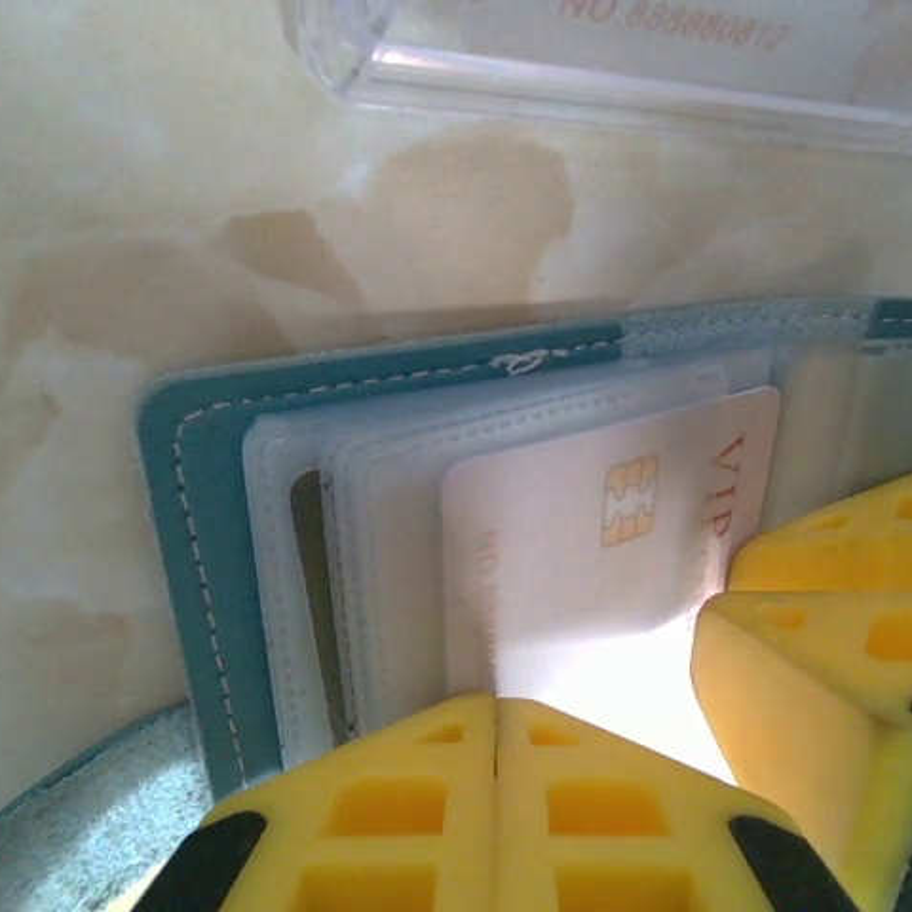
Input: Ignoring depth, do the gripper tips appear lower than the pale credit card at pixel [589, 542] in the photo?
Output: yes
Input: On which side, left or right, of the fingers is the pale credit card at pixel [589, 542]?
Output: right
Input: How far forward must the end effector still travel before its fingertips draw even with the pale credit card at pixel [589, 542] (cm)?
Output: 1.2 cm
